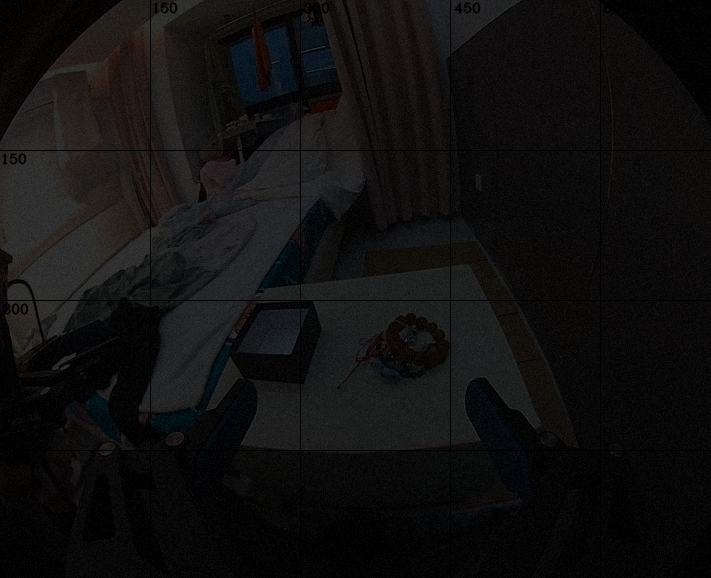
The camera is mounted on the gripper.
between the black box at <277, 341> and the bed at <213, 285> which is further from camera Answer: The bed.
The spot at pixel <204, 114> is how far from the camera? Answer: 1754 mm.
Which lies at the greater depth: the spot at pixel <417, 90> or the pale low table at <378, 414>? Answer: The spot at pixel <417, 90>.
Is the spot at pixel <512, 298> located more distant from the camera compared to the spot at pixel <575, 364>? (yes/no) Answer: Yes.
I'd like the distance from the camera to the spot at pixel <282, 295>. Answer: 548 mm.
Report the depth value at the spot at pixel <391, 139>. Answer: 1455 mm.
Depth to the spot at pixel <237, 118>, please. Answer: 1861 mm.
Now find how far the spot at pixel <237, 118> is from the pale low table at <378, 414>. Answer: 2638 mm.
